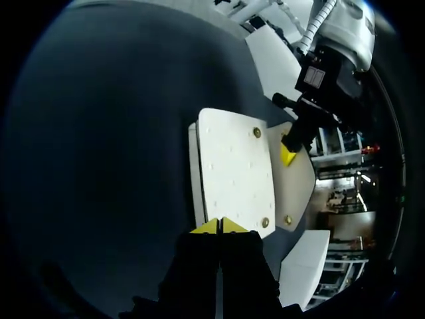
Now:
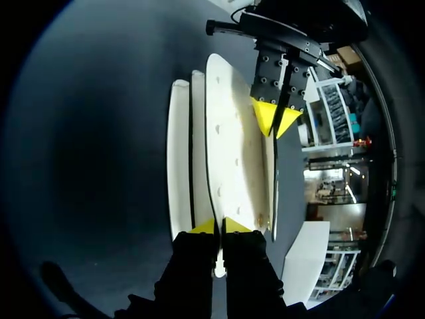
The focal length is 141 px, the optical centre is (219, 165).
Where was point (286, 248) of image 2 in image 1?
[283, 255]
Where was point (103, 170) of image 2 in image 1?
[130, 184]
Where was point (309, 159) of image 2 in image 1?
[319, 169]
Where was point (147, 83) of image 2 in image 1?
[156, 122]
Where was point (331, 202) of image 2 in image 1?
[342, 211]
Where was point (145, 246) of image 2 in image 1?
[155, 236]
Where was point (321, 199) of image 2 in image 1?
[332, 208]
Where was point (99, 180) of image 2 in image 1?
[127, 190]
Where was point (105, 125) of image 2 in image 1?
[130, 155]
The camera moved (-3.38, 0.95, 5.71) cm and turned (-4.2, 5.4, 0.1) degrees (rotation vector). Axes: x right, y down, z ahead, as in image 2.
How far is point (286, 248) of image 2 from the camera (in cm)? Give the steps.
In image 1: (283, 255)
Lens distortion: too large to triangulate
Depth by eye ~ 38.0 cm
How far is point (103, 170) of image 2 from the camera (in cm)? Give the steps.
In image 1: (130, 184)
Lens distortion: too large to triangulate
Depth by eye ~ 8.7 cm
